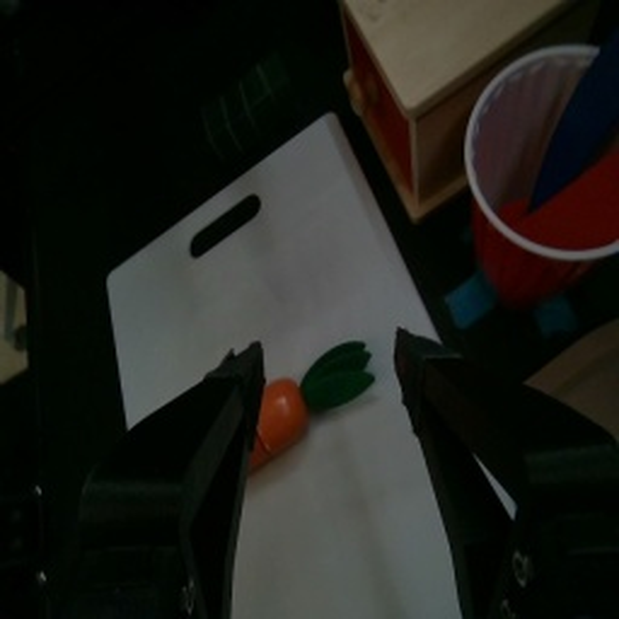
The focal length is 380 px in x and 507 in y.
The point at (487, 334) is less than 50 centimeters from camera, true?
Yes.

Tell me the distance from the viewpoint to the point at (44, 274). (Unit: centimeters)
Approx. 45.9 centimeters.

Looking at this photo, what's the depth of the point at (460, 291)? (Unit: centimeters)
Approx. 28.5 centimeters.

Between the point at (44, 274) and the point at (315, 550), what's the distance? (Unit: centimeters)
Approx. 41.1 centimeters.

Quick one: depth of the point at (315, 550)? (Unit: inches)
Approx. 10.5 inches.

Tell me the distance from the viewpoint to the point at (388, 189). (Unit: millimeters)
Approx. 333 millimeters.

